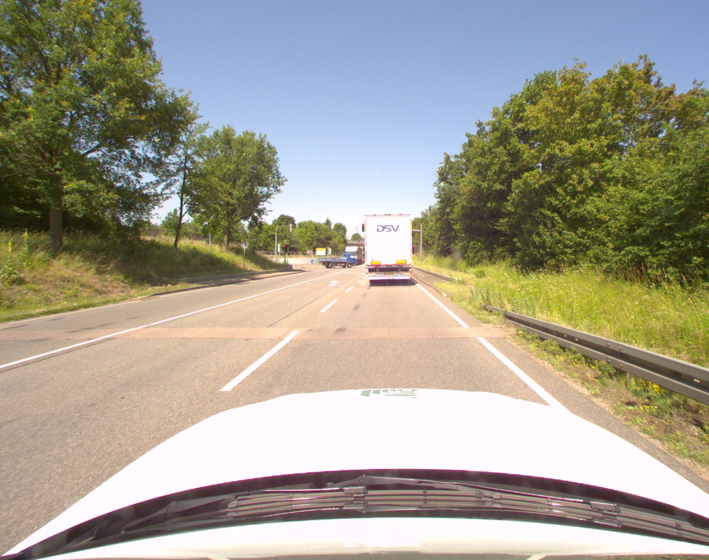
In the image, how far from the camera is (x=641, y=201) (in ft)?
28.5

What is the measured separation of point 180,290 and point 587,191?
713 inches

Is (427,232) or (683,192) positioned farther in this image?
(427,232)

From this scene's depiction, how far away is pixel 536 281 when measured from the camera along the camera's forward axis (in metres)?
12.5

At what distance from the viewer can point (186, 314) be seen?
1023cm

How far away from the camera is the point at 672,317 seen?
632 cm

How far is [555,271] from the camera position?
12.0m

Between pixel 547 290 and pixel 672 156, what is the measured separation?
4.96 m

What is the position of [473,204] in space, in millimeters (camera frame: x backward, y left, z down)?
(-23897, -8586, -5360)

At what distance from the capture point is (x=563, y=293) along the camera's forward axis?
9.52 meters

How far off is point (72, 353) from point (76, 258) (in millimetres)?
15263

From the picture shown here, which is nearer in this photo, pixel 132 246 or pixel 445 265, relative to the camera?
pixel 132 246

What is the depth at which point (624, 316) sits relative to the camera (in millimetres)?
6385

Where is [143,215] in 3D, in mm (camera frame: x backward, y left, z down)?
(-22027, 12576, -3879)

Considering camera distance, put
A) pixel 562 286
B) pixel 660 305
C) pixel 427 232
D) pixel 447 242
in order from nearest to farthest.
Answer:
pixel 660 305, pixel 562 286, pixel 447 242, pixel 427 232

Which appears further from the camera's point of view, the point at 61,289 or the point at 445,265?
the point at 445,265

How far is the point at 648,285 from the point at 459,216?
19.9m

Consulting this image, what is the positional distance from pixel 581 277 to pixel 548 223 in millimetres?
4226

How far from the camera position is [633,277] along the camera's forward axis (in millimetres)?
9034

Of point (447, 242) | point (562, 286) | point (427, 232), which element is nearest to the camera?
point (562, 286)

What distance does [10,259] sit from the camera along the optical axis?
608 inches

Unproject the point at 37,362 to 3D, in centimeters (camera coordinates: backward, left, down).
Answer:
(-569, 464, 118)

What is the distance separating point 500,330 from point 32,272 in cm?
1805
